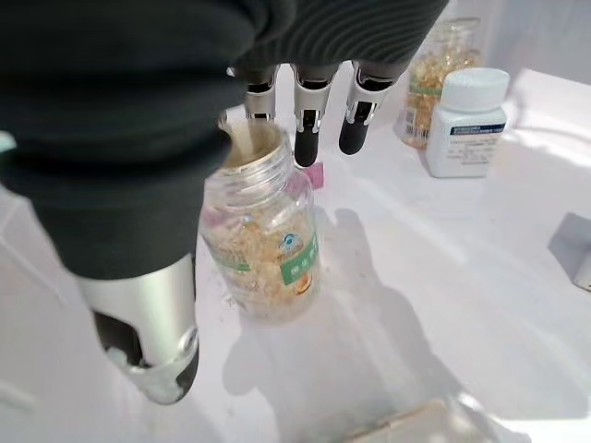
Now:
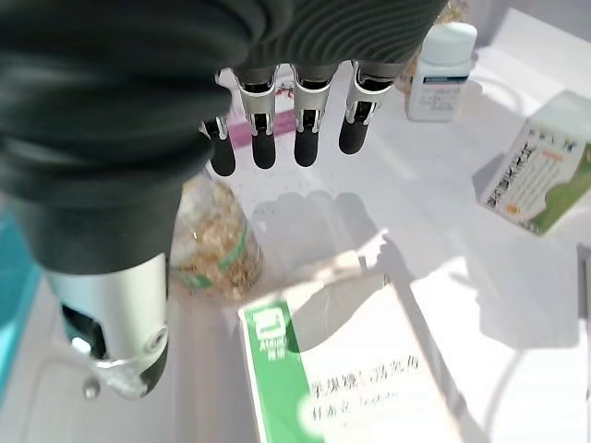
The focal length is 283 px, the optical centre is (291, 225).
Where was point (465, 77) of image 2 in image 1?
[503, 125]
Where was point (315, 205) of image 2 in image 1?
[338, 301]
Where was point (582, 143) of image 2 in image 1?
out of view
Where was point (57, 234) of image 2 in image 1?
on the gripper
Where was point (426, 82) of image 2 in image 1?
[453, 133]
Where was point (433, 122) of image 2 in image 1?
[464, 179]
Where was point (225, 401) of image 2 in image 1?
out of view
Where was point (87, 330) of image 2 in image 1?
on the gripper
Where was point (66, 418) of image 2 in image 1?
out of view
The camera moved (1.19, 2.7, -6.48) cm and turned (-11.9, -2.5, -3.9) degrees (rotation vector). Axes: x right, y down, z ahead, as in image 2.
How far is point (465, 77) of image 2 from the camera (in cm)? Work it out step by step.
In image 1: (503, 125)
Lens distortion: small
With the camera's turn undone = (503, 125) rotated by (11.9, 2.5, 3.9) degrees = (555, 65)
Shift in x = 555 - 465 = 90 px
Pixels from centre = 555 - 291 = 264 px
Depth = (focal length * move right - pixels from centre * move ahead) / shift = (283 * 1.19 - 264 * (-6.48)) / 90 = (336.77 - (-1710.72)) / 90 = 2047.49 / 90 = 22.7 cm
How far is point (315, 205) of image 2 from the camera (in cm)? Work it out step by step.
In image 1: (338, 301)
Lens distortion: small
With the camera's turn undone = (338, 301) rotated by (11.9, 2.5, 3.9) degrees = (346, 244)
Shift in y = 244 - 205 = 39 px
Pixels from centre = 244 - 225 = 19 px
Depth = (focal length * move down - pixels from centre * move ahead) / shift = (283 * 2.7 - 19 * (-6.48)) / 39 = (764.1 - (-123.12)) / 39 = 887.22 / 39 = 22.7 cm
